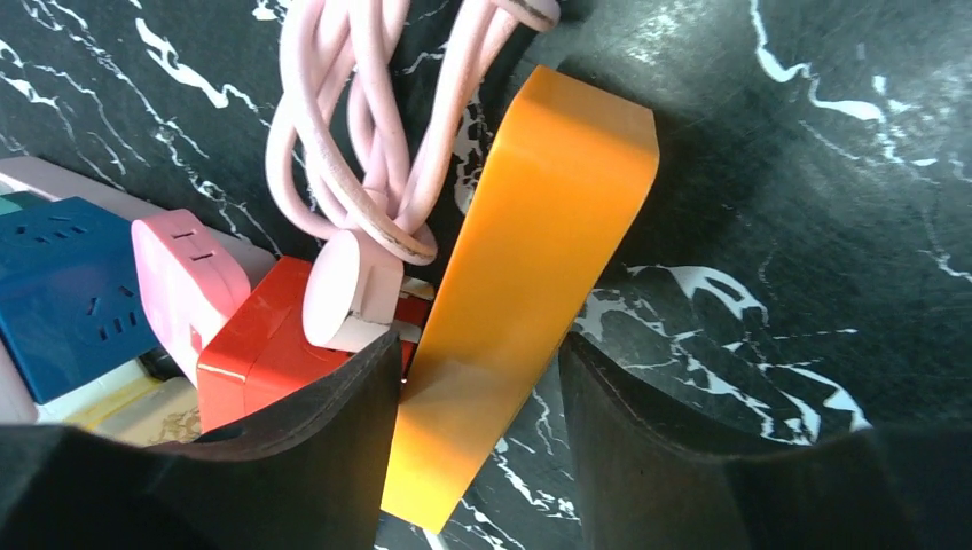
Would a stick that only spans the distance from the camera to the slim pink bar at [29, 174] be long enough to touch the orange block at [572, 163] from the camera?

Yes

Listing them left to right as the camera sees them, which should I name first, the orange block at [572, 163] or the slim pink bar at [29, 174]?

The slim pink bar

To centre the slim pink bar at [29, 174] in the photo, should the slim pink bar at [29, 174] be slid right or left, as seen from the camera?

Right

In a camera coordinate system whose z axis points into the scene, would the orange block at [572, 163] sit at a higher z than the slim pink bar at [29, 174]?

No

